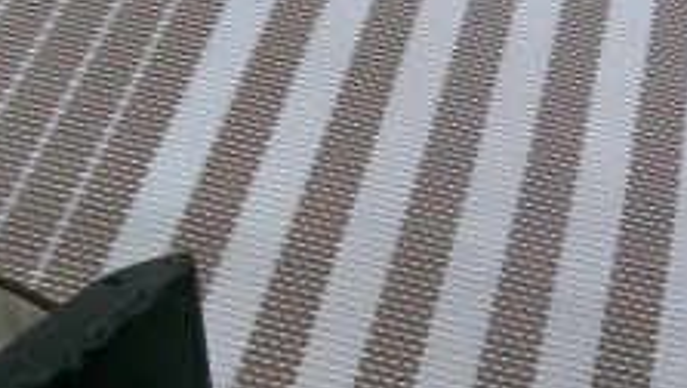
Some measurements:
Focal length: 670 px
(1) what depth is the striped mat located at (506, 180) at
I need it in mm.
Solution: Close to 145 millimeters.
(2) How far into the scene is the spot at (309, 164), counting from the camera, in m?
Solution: 0.151 meters, roughly.
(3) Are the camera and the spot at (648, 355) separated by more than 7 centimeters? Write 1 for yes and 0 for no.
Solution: 1
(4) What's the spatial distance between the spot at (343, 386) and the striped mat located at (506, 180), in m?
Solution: Approximately 0.056 meters.
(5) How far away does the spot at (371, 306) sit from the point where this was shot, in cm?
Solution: About 13.6 centimeters.
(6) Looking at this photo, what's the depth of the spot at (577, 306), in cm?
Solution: The spot at (577, 306) sits about 13.1 centimeters away.
